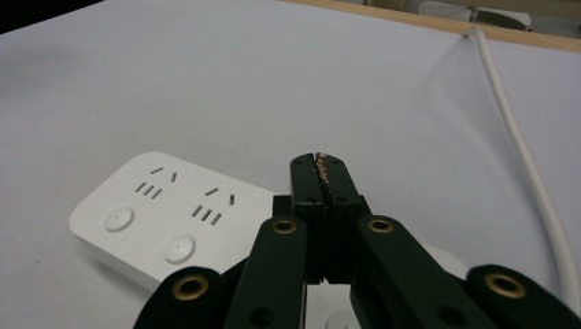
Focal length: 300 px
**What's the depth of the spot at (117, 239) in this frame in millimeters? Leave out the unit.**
151

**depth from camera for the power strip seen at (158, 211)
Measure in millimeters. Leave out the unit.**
161

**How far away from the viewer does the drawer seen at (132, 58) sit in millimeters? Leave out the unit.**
No drawer in view.

